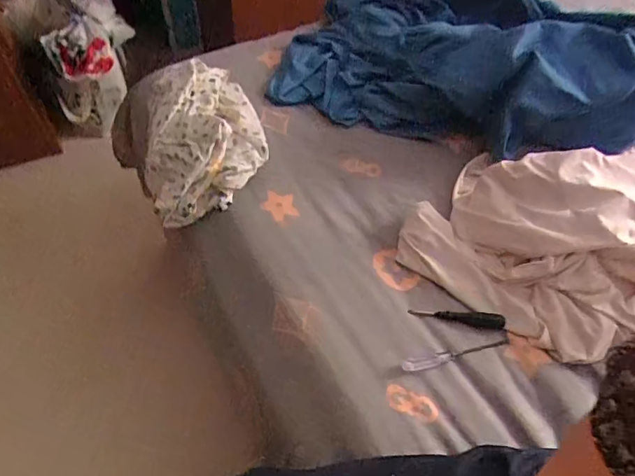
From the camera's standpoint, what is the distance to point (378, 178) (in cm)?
67.7

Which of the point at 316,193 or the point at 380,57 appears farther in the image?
the point at 380,57

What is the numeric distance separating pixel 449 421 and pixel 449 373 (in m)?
0.048

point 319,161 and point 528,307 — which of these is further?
point 319,161

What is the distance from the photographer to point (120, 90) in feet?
4.373

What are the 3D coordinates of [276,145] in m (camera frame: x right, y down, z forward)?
(-0.057, -0.129, 0.681)

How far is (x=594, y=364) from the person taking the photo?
50.7cm

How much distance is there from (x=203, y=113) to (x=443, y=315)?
0.410 m

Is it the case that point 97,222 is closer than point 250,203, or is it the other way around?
point 250,203

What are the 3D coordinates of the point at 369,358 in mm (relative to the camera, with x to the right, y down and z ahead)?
(55, 129, 524)

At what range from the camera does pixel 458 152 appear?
733 millimetres

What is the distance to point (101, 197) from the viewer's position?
153.8 centimetres

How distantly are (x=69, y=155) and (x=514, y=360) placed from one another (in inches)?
52.38

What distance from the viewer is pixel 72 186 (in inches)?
58.27

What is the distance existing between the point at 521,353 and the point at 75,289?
1.565 m

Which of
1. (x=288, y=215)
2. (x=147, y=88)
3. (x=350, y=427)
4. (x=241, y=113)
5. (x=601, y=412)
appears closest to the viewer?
(x=601, y=412)

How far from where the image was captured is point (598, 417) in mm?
278

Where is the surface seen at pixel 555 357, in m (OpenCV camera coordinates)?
(0.252, 0.126, 0.520)

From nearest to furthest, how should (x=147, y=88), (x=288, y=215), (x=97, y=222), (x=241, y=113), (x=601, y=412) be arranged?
(x=601, y=412)
(x=288, y=215)
(x=241, y=113)
(x=147, y=88)
(x=97, y=222)

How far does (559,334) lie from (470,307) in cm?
9.4

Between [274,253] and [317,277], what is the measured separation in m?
0.059

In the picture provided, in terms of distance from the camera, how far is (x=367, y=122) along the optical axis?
740mm

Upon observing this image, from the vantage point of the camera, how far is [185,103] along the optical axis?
2.229 ft
